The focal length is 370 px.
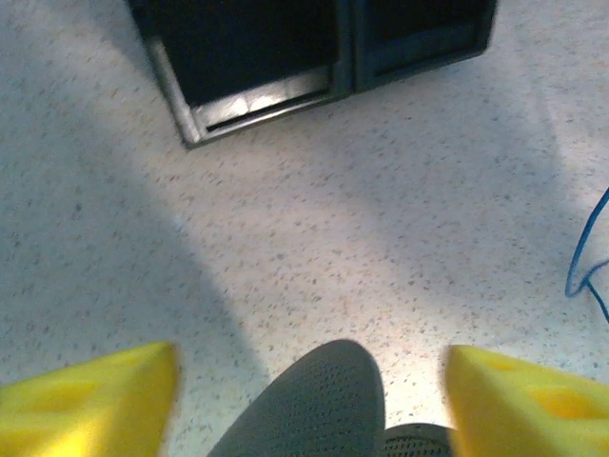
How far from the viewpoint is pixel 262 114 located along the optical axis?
0.785 ft

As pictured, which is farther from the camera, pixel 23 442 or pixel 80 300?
pixel 80 300

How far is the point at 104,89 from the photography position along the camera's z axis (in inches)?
10.16

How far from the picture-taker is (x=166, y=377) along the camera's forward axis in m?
0.088

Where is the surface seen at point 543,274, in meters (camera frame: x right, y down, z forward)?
(0.189, 0.037, 0.290)

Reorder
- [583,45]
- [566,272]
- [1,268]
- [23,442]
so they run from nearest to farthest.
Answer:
[23,442], [1,268], [566,272], [583,45]

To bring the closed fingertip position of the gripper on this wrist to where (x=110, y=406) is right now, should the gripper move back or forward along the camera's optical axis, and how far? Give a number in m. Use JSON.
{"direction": "back", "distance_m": 0.028}

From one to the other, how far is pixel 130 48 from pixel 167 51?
0.097 m

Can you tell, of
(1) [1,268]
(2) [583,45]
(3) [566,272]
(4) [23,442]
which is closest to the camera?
(4) [23,442]

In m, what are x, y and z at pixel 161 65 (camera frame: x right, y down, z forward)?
(-0.077, -0.087, 0.197)

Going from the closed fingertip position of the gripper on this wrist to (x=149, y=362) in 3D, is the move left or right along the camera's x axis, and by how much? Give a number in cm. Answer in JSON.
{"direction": "left", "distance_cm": 3.5}

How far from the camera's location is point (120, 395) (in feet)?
0.223

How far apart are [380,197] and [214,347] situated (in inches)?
6.20

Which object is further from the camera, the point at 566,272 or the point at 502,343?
the point at 566,272

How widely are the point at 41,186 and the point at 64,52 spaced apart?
98mm

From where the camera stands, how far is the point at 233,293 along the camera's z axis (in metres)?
0.247

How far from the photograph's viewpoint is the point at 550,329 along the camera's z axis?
282 mm

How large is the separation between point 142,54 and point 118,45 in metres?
0.018

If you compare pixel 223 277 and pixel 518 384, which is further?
pixel 223 277

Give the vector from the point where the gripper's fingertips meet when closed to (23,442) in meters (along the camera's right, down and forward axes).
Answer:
(-0.048, 0.002, -0.031)

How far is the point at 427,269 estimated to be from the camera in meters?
0.274

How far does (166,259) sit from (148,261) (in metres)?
0.011

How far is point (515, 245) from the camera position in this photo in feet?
0.953

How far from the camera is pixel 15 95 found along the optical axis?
247 mm

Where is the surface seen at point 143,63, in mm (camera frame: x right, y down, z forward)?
(-117, -119, 266)

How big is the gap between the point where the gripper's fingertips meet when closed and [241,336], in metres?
0.160

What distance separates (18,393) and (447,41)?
0.305m
